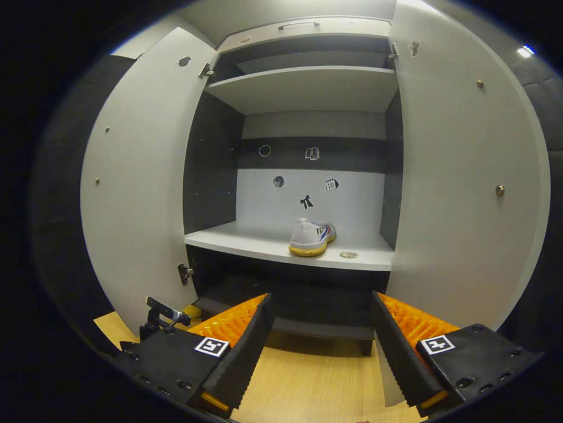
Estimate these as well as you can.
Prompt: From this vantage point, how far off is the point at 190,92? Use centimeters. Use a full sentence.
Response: The camera is separated from the point at 190,92 by 34.2 cm.

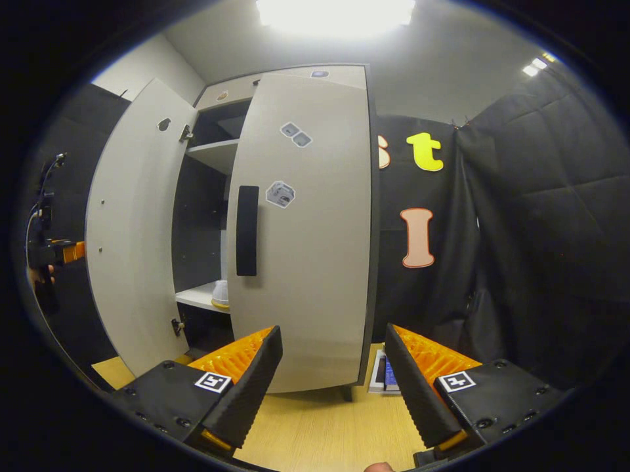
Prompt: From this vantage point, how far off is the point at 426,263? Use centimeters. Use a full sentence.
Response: The camera is separated from the point at 426,263 by 91.0 cm.

